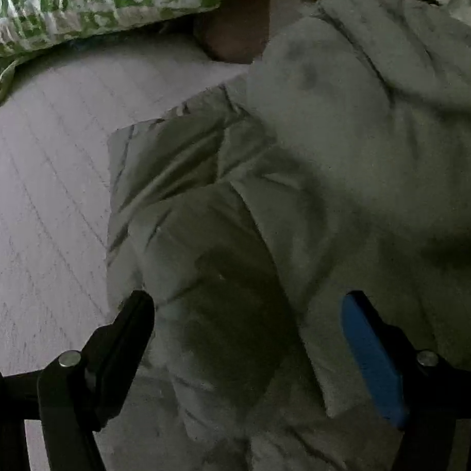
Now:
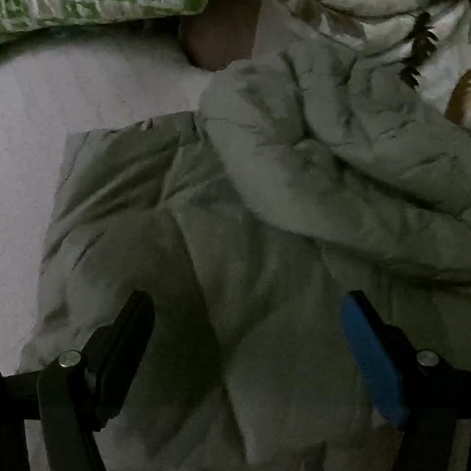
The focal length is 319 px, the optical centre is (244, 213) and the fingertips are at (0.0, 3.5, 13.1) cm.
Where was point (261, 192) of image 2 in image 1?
[322, 152]
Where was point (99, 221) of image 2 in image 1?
[163, 203]
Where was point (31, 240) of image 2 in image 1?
[90, 239]
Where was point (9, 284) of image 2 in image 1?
[73, 283]
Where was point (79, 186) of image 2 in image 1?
[136, 176]
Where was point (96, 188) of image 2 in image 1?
[153, 175]
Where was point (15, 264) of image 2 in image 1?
[76, 264]
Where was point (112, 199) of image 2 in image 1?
[171, 183]
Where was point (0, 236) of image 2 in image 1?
[55, 241]
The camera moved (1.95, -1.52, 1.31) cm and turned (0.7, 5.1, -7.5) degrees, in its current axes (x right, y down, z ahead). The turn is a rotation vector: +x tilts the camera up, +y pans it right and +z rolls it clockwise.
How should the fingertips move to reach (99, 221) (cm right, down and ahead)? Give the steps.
Match in image 1: (163, 203)
Lens distortion: too large to triangulate
Depth by eye ≈ 17.2 cm
Right of the camera ≈ -8.5 cm
Down from the camera ≈ 0.5 cm
Offset = (right, down, depth) - fingertips = (-8.5, 0.5, 17.2) - (0.0, 3.5, 13.1) = (-8.5, -3.0, 4.1) cm
Between the fingers? no
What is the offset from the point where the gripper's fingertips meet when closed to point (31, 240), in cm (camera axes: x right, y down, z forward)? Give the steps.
Match in image 1: (90, 239)
Lens distortion: too large to triangulate
Depth by eye ≈ 20.9 cm
Right of the camera ≈ -16.8 cm
Down from the camera ≈ 2.1 cm
Offset = (right, down, depth) - fingertips = (-16.8, 2.1, 20.9) - (0.0, 3.5, 13.1) = (-16.8, -1.4, 7.8) cm
Between the fingers? no
